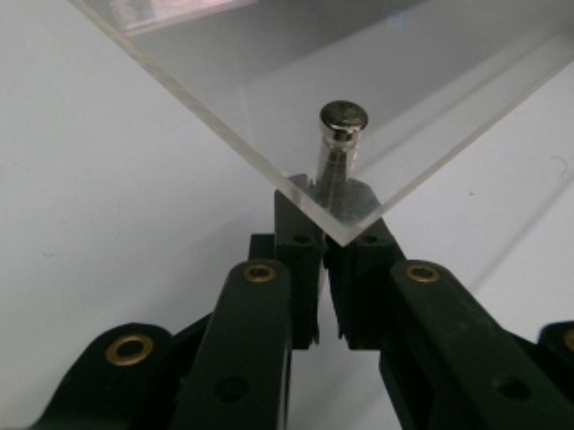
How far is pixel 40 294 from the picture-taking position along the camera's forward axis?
107 mm

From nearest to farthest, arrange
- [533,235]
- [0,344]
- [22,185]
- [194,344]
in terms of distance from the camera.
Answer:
[194,344]
[0,344]
[22,185]
[533,235]

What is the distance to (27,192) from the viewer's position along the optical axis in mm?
121

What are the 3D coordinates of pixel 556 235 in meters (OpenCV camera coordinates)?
(0.104, 0.008, 0.147)

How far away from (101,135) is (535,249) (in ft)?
0.53

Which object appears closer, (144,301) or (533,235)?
(144,301)

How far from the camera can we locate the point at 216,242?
4.83 inches

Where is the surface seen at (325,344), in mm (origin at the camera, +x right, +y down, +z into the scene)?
(11, 38, 112)

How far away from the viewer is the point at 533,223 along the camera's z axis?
14.8 centimetres

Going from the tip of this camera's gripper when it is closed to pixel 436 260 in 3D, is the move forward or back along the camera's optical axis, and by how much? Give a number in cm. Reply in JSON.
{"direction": "forward", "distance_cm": 2.5}

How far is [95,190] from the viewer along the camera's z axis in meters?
0.12

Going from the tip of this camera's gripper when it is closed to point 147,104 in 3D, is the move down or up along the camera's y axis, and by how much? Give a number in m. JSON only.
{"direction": "up", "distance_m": 0.036}

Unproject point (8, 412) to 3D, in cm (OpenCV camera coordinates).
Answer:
(-6.6, 4.7, 9.3)

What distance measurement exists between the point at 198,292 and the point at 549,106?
0.18m

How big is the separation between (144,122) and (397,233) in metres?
0.10

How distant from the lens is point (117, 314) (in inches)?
4.24

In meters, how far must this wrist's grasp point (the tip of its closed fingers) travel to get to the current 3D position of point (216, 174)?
0.04

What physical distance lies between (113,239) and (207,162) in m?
0.04

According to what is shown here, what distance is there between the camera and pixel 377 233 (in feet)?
0.28

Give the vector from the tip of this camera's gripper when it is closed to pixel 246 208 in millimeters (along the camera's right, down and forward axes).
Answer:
(-20, 2, 23)

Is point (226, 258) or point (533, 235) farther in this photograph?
point (533, 235)

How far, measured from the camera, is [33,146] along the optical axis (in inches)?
5.07

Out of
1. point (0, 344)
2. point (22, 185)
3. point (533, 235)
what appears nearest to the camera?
point (0, 344)

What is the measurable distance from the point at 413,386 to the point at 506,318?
7.7 cm

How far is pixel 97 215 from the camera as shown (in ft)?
0.40

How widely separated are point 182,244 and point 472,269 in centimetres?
9.8

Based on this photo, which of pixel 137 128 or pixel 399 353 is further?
pixel 137 128
